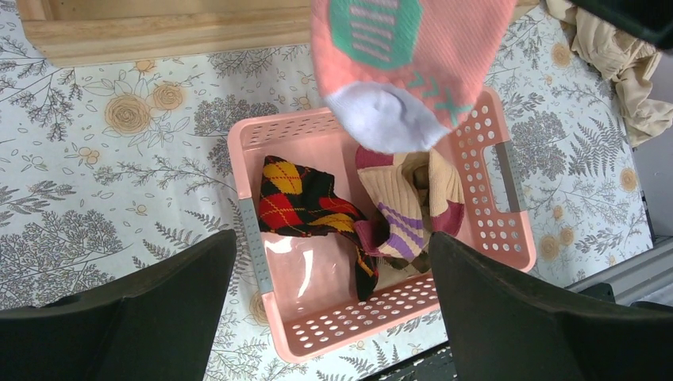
- Is the sign of range_to(the pink sock at (405,51)) minus range_to(the argyle sock at (302,210)) positive or negative? Answer in JSON.
- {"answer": "negative"}
- To guard the argyle sock at (302,210) against a sideways collision with the pink sock at (405,51), on which side of the argyle sock at (302,210) should a bumper go, left or right? Answer in JSON.
- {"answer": "right"}
- If the argyle sock at (302,210) drifted to the left in the image, would it gain clearance from the pink sock at (405,51)? Answer in JSON.
- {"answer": "yes"}
